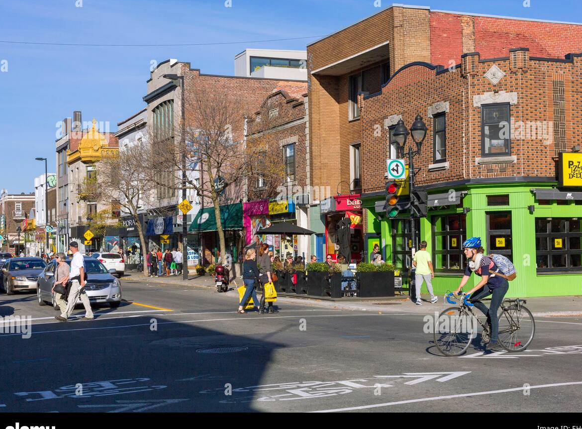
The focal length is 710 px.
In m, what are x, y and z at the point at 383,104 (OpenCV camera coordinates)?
(3.92, -4.65, 29.90)

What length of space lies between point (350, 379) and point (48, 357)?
5.68m

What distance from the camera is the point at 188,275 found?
139 feet

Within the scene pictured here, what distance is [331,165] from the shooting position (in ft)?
117

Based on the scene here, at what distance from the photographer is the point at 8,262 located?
3067cm

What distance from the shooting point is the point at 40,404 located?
27.7 feet

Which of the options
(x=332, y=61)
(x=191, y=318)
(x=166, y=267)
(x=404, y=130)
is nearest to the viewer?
(x=191, y=318)

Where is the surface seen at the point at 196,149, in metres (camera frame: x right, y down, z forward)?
(-4.90, -3.40, 37.02)

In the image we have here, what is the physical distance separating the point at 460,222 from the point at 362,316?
26.2 ft

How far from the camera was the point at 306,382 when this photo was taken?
9452 millimetres

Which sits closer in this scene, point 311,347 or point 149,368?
point 149,368

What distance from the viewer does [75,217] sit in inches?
3135

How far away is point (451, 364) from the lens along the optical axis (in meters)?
10.9

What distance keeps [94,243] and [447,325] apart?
68.9 metres

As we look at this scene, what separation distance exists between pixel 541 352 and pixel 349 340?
3.62 meters

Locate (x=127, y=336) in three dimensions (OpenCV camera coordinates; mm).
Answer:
(-3444, 2556, 14952)

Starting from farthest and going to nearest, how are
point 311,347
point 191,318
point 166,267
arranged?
point 166,267 > point 191,318 > point 311,347

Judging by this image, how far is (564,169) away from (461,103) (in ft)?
13.7

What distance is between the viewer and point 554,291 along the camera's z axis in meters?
24.7

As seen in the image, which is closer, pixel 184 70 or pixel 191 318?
pixel 191 318

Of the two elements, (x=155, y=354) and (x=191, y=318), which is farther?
(x=191, y=318)

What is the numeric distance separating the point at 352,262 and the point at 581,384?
2210 cm

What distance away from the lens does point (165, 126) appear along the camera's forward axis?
5152cm
